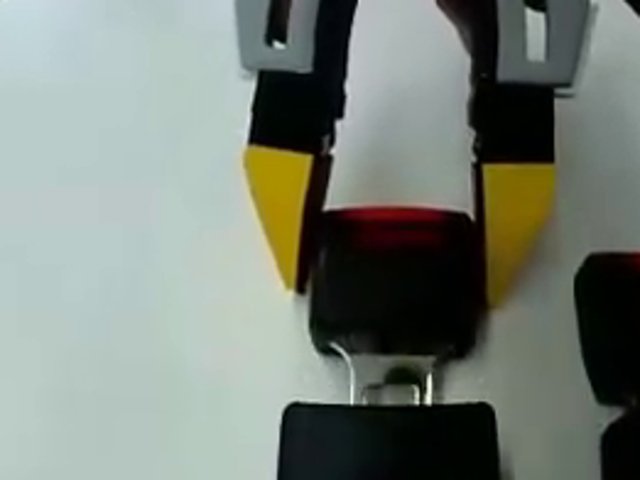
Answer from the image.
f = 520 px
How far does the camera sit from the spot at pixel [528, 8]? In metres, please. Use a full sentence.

The spot at pixel [528, 8] has a depth from the camera of 0.137 m.

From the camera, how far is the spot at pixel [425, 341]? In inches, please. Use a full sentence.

In camera coordinates, the spot at pixel [425, 341] has a depth of 5.9 in.

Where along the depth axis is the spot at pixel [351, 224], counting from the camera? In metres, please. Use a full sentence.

The spot at pixel [351, 224] is at a depth of 0.168 m.

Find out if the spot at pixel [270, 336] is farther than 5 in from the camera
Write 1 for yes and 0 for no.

1

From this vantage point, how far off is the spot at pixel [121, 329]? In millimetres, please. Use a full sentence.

The spot at pixel [121, 329] appears at a camera distance of 182 mm.

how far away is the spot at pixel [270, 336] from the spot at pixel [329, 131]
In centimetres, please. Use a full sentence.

The estimated distance from the spot at pixel [270, 336] to the spot at pixel [329, 131] is 7.0 cm.

